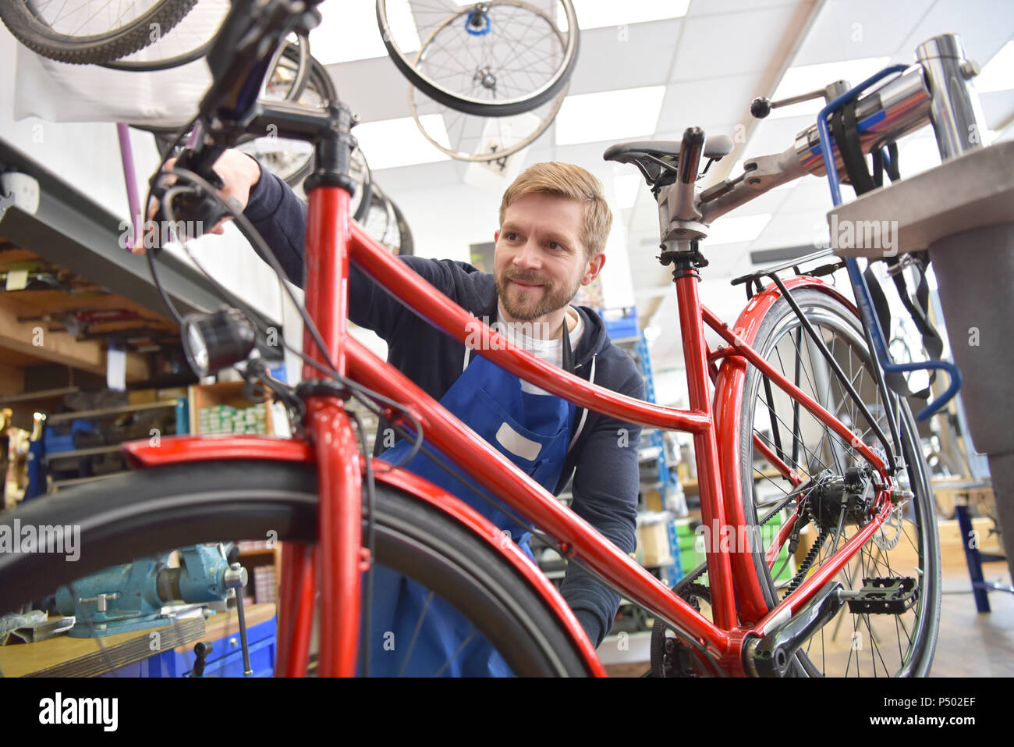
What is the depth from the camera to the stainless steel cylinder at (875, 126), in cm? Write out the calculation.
Edge pixels: (802, 167), (927, 88)
Actual size parallel to the image plane ≈ 17.7 cm
Apparent size = sqrt((927 - 802)^2 + (167 - 88)^2) = 148 px
Focal length ≈ 600 px
Depth = focal length * actual size / apparent size = 600 * 17.7 / 148 = 71.8 cm
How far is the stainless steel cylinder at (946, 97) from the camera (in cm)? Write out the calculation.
Edge pixels: (939, 34), (968, 151)
Actual size parallel to the image plane ≈ 13.3 cm
Apparent size = sqrt((968 - 939)^2 + (151 - 34)^2) = 121 px
Depth = focal length * actual size / apparent size = 600 * 13.3 / 121 = 66.0 cm
